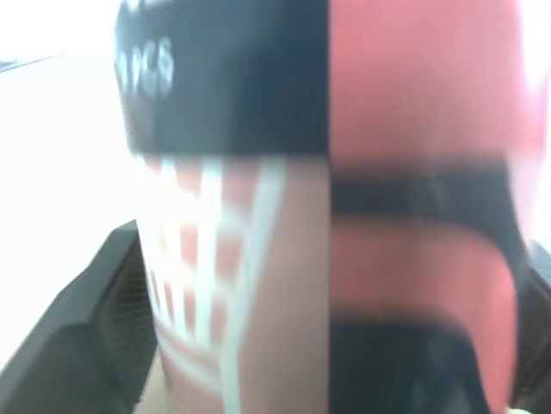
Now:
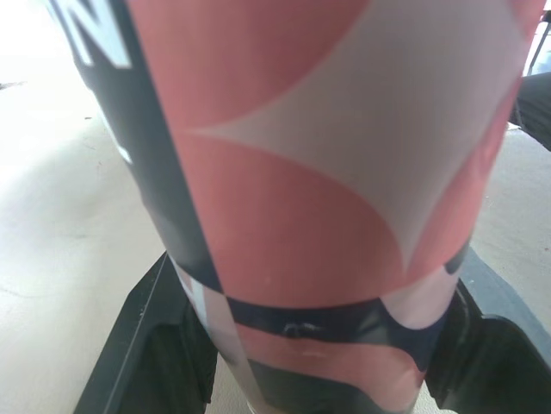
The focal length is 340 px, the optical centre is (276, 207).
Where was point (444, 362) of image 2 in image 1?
on the gripper
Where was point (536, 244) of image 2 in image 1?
out of view
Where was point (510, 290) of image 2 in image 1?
out of view
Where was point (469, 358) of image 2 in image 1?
on the gripper
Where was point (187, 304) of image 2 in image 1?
on the gripper
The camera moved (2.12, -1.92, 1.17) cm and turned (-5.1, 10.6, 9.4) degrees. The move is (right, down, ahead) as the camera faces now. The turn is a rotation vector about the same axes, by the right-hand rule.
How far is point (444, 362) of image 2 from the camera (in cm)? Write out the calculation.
In image 1: it moves with the camera, so can't triangulate
Depth by eye ≈ 6.3 cm
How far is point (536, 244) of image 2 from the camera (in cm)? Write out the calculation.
In image 1: out of view, so can't triangulate
Depth by eye ≈ 11.9 cm
